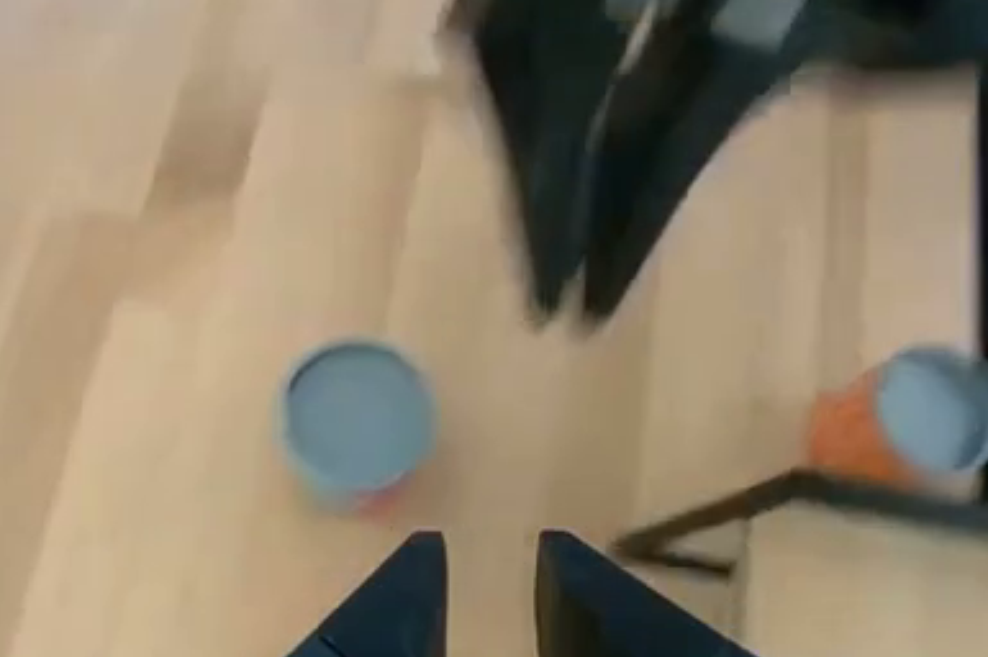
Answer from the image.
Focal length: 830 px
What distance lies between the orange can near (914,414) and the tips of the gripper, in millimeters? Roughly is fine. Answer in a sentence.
Measured from the fingertips, the orange can near (914,414) is 368 millimeters away.

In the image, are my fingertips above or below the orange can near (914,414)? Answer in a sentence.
In the image, the fingertips are below the orange can near (914,414).

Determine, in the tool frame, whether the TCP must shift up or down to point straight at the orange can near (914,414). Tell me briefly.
The gripper should go down.

